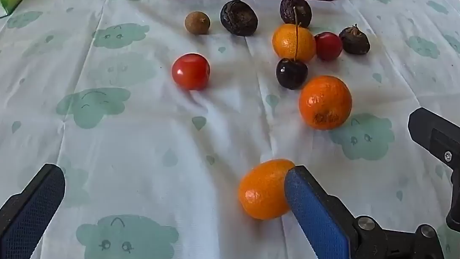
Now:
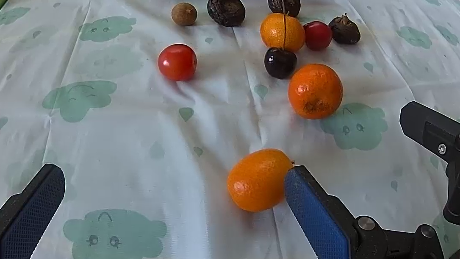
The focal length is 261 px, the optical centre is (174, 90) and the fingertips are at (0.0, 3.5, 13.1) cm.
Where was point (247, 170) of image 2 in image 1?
[258, 180]
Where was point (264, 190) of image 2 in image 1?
[274, 199]
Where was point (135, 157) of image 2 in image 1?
[148, 164]
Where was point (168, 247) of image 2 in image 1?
[179, 252]
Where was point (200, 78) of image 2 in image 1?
[213, 87]
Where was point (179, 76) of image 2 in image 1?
[192, 85]
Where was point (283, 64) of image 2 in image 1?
[294, 74]
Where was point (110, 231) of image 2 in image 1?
[123, 236]
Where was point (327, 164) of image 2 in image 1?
[334, 174]
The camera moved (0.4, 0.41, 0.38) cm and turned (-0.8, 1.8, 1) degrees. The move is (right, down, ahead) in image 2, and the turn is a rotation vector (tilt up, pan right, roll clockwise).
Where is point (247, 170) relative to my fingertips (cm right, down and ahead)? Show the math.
Match in image 1: (258, 180)
Lens distortion: too large to triangulate
Estimated depth ≈ 13.7 cm
Right of the camera ≈ 4.1 cm
Down from the camera ≈ 4.5 cm
Offset = (right, down, depth) − fingertips = (4.1, 4.5, 13.7) − (0.0, 3.5, 13.1) = (4.1, 1.0, 0.6) cm
Between the fingers? maybe
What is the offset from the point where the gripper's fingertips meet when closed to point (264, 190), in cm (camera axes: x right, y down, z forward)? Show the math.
Match in image 1: (274, 199)
Lens distortion: too large to triangulate
Estimated depth ≈ 12.8 cm
Right of the camera ≈ 4.8 cm
Down from the camera ≈ 5.5 cm
Offset = (right, down, depth) − fingertips = (4.8, 5.5, 12.8) − (0.0, 3.5, 13.1) = (4.8, 2.0, -0.3) cm
Between the fingers? maybe
